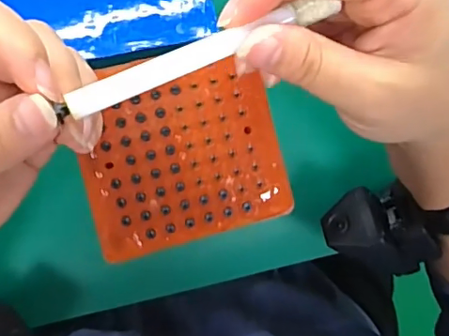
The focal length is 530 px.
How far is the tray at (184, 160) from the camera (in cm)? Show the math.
Edge pixels: (84, 186), (274, 131)
Physical size ≈ 8.9 cm
Size in pixels = sqrt((274 - 84)^2 + (186 - 131)^2) = 198 px
Depth = focal length * physical size / size in pixels = 530 * 8.9 / 198 = 23.8 cm
